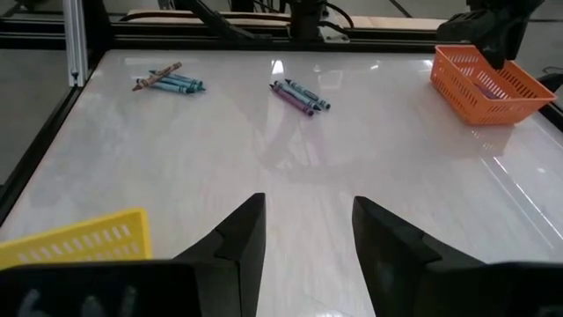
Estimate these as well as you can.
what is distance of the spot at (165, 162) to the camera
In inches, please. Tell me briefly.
Approximately 13.4in.
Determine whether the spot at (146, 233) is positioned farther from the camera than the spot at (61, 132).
no
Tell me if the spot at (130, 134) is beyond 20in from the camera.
no
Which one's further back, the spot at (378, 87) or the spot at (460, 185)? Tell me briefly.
The spot at (378, 87), I'd say.
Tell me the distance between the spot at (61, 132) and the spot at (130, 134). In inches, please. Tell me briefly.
Close to 3.4in.
